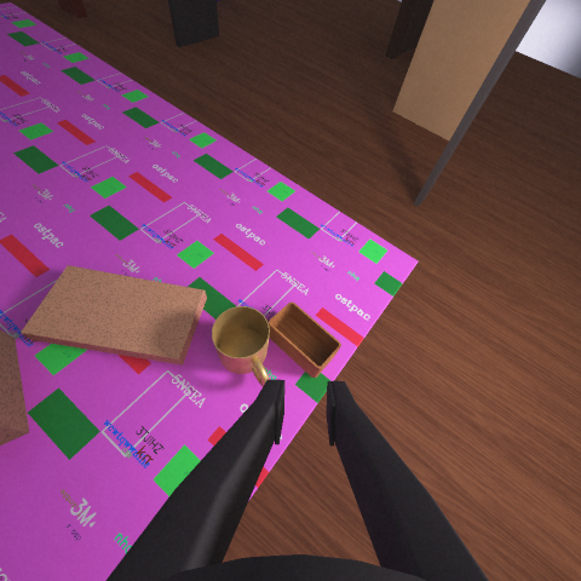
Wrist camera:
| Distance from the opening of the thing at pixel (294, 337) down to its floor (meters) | 0.042 |
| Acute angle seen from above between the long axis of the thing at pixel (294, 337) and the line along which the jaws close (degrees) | 40 |
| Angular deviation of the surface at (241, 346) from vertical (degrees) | 90 |
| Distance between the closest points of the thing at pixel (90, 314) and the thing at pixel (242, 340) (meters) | 0.040 |
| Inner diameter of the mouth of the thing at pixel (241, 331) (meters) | 0.069 |
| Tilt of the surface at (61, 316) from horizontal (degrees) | 0 |
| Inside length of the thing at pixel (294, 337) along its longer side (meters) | 0.093 |
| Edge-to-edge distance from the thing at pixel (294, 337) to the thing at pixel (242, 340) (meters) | 0.007 |
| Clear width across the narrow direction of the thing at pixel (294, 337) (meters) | 0.045 |
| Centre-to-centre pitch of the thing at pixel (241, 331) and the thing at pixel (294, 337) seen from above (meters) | 0.086 |
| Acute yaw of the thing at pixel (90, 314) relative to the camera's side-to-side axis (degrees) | 9 |
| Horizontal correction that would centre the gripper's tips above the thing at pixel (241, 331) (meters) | 0.134 |
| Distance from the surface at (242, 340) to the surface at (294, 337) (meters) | 0.078 |
